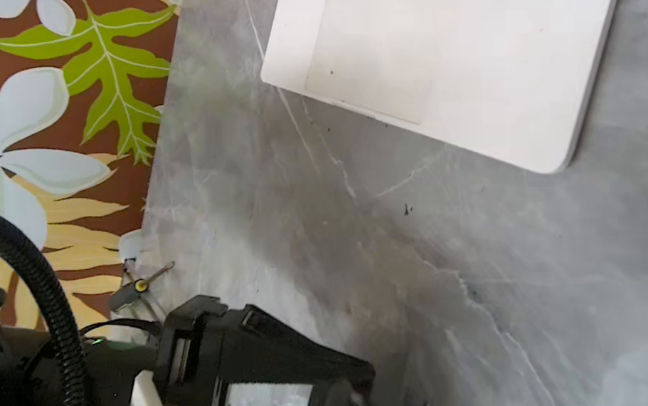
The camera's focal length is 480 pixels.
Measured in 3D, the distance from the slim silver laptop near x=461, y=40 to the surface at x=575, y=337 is 13.9 cm.
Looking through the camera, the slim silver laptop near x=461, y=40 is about 23.5 cm away.
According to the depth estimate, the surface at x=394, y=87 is 27.5 cm from the camera.
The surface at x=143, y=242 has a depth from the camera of 73.0 cm.
